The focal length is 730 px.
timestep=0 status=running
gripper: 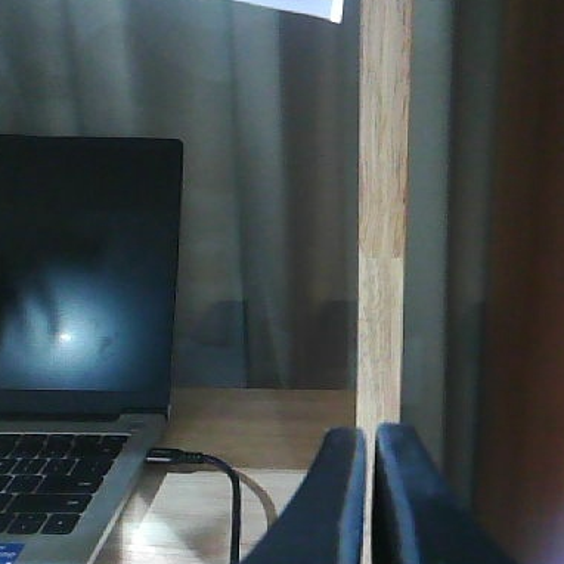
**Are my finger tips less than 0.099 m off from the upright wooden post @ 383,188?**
no

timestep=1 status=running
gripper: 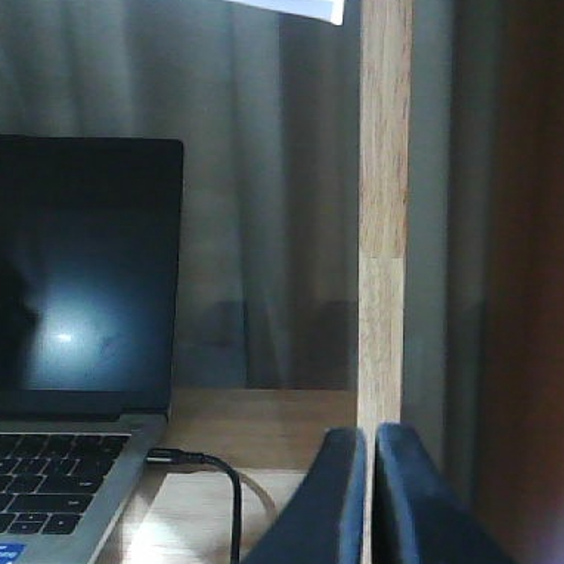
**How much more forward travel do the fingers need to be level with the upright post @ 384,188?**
0.167 m

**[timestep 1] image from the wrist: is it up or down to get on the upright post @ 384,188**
up

